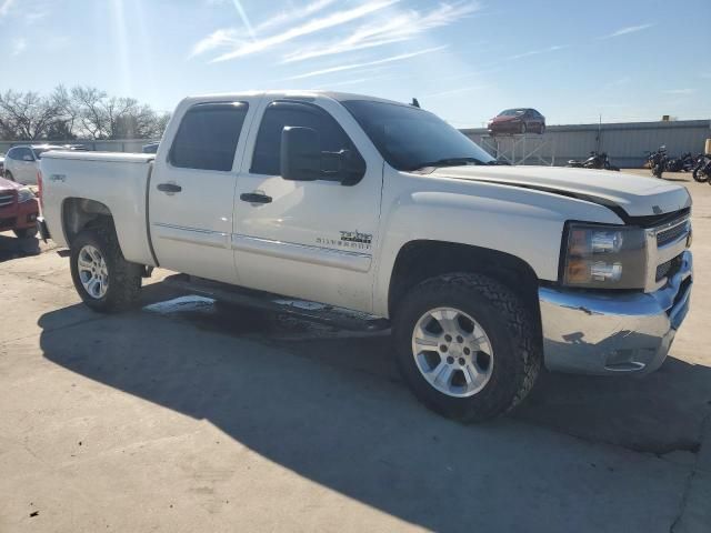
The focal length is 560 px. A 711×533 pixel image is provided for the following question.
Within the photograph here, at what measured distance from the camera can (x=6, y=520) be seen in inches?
98.5

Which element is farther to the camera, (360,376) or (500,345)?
(360,376)

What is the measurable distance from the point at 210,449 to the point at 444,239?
1756mm

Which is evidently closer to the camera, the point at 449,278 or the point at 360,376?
the point at 449,278

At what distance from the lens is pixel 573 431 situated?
10.8ft

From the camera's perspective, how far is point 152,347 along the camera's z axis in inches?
181

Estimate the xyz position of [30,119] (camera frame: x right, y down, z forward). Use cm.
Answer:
(-3654, -1655, 6334)

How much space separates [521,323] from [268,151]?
220 cm

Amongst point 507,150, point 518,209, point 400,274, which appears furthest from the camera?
point 507,150

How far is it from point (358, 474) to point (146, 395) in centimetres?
166

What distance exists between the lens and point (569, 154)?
3416 centimetres

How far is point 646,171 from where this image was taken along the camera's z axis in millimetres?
28375

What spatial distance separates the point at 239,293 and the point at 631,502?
3.12m

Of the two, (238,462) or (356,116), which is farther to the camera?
(356,116)

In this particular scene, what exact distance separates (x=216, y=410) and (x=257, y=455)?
0.63 meters

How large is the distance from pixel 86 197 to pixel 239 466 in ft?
11.3

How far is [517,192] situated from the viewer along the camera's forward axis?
3.08 meters

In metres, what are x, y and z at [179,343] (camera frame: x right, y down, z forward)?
(-1.46, 0.64, 4.68)

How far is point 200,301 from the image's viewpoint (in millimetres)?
5969

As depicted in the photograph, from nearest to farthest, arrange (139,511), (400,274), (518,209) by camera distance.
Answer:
1. (139,511)
2. (518,209)
3. (400,274)

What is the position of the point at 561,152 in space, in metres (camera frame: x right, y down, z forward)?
(12.53, -6.92, 34.25)

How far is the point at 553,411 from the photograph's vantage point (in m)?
3.54

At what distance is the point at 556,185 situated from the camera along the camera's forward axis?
10.3ft
